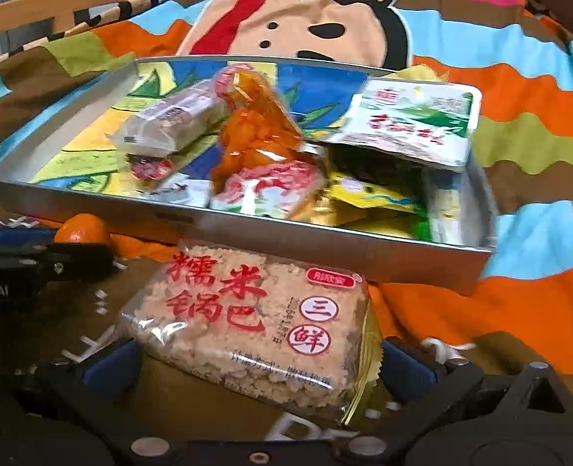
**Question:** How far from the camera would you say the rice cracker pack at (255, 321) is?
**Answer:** 14.4 centimetres.

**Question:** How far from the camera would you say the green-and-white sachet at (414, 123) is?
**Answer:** 25.8 centimetres.

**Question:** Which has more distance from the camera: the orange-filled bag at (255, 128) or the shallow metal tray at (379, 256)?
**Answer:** The orange-filled bag.

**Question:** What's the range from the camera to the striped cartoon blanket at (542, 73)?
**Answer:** 32.9 centimetres.

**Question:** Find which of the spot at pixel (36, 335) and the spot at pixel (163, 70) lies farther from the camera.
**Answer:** The spot at pixel (163, 70).

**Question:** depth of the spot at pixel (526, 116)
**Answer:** 28.9 centimetres.

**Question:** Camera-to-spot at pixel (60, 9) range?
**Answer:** 51.2 centimetres.

